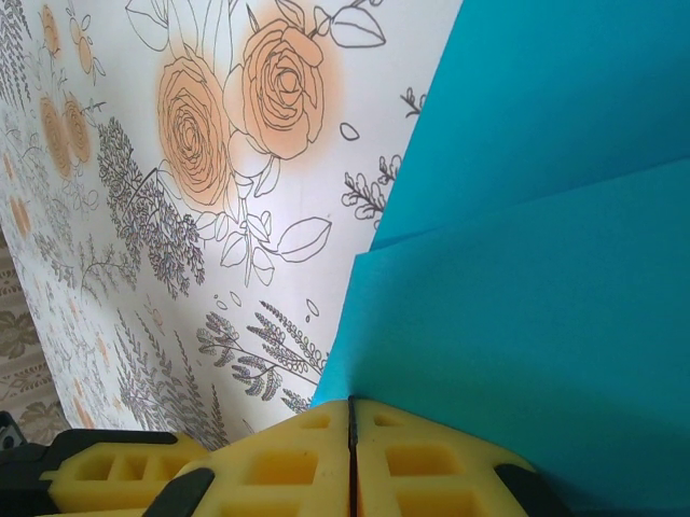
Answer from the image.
Q1. Depth estimate for pixel 151,444, please. Use meters. Digits only.
A1. 0.148

Q2. Depth estimate for pixel 648,57, please. Use meters. Digits only.
A2. 0.042

Q3. Depth estimate for pixel 110,280, please. Use meters. Digits only.
A3. 0.209

Q4. Depth estimate for pixel 245,367, please. Use meters. Digits only.
A4. 0.129

Q5. Depth estimate for pixel 128,424, please. Use meters. Digits only.
A5. 0.276

Q6. Depth estimate for pixel 298,238, please. Use meters. Digits only.
A6. 0.092

Q7. dist pixel 151,444 to pixel 128,424 (meters)? Digits only.
A7. 0.156

Q8. Estimate the distance between the camera and pixel 97,238. Use meters. Digits only.
A8. 0.207

